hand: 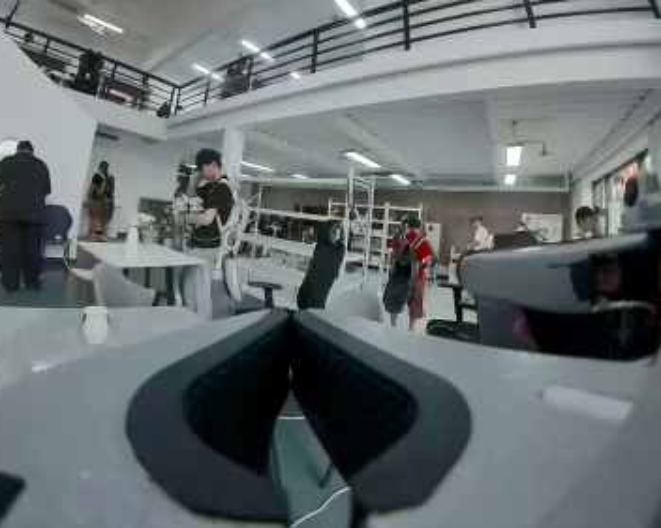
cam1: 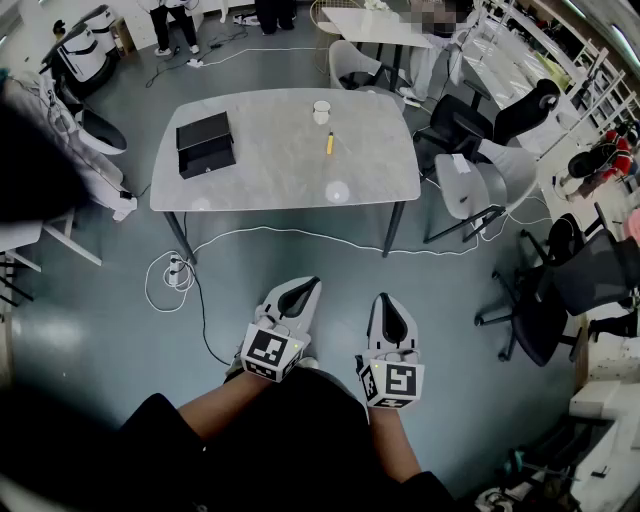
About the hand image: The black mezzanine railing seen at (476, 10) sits 2.20m from the camera.
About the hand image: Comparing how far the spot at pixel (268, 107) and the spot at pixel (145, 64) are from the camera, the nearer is the spot at pixel (268, 107).
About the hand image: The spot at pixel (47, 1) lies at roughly 2.58m from the camera.
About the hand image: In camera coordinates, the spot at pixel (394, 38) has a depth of 2.57m.
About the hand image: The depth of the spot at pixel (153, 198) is 5.75m.
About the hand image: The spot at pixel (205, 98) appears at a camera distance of 4.39m.
